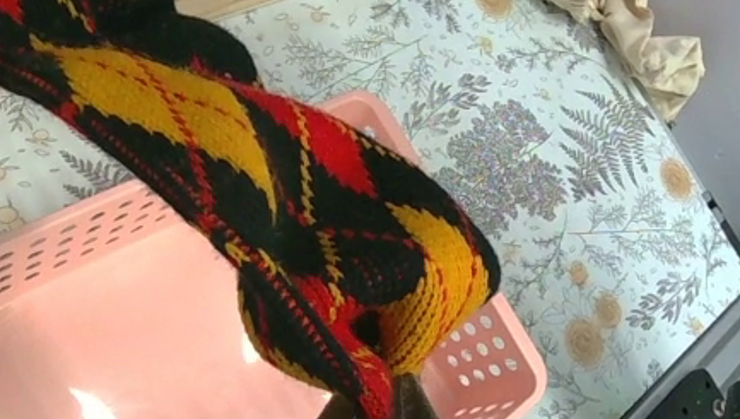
the spot at (x=209, y=406)/the spot at (x=708, y=336) closer to camera:
the spot at (x=209, y=406)
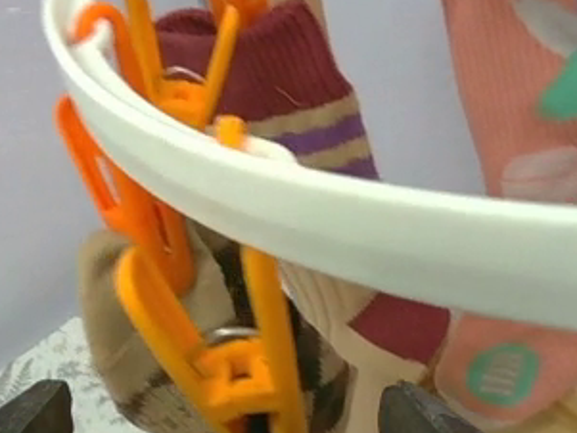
the spot at (x=273, y=389)/the spot at (x=415, y=106) closer to camera:
the spot at (x=273, y=389)
